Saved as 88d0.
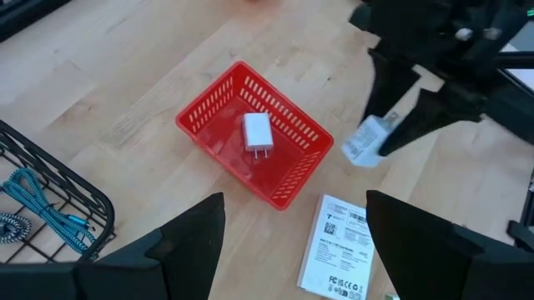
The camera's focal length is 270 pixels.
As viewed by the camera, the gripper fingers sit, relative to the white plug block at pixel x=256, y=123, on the right.
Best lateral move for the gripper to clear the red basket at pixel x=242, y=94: right.
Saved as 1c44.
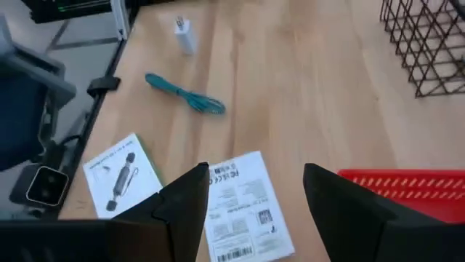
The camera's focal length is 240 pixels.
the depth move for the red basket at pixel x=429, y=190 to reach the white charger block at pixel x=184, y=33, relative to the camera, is farther
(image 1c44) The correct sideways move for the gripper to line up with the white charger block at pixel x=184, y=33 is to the left.
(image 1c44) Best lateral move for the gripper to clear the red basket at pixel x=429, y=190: left.
